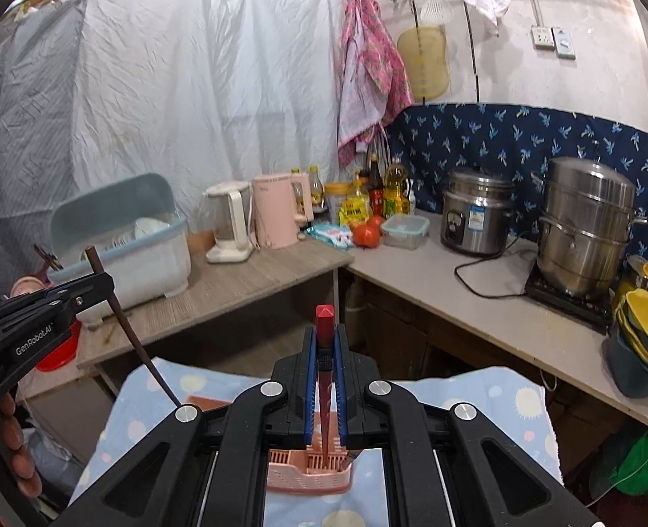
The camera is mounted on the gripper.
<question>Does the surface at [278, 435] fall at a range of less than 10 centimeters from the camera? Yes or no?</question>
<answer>Yes.</answer>
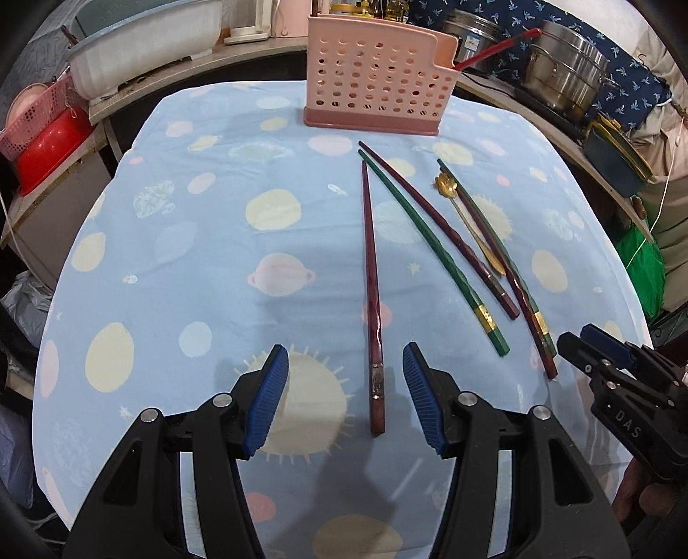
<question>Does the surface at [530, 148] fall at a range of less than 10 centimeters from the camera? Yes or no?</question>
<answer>No.</answer>
